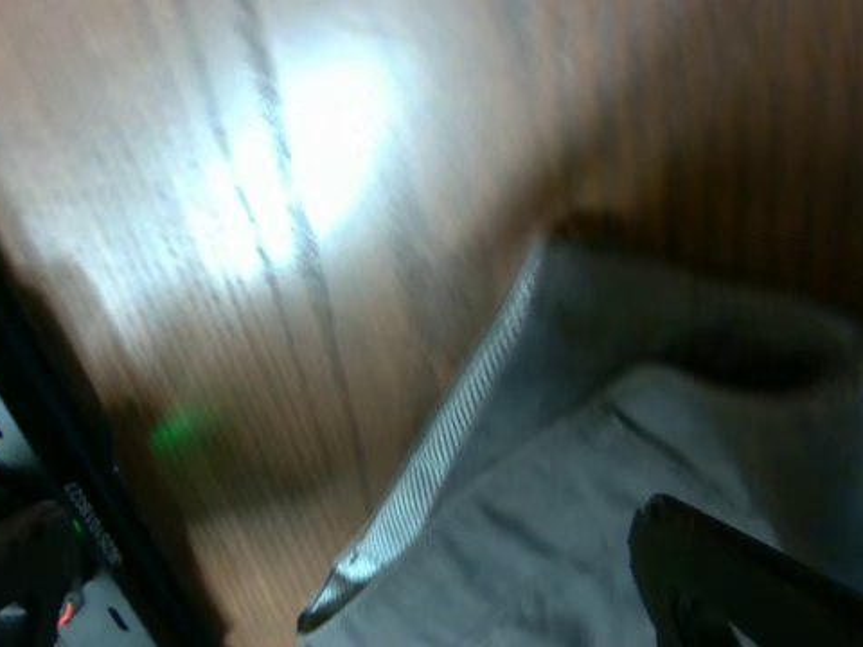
For alignment with the grey cloth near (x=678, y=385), would you move the gripper left or right?
Right
In the approach direction, what's the distance between the fingertips and the grey cloth? Answer in cm.
5.4 cm
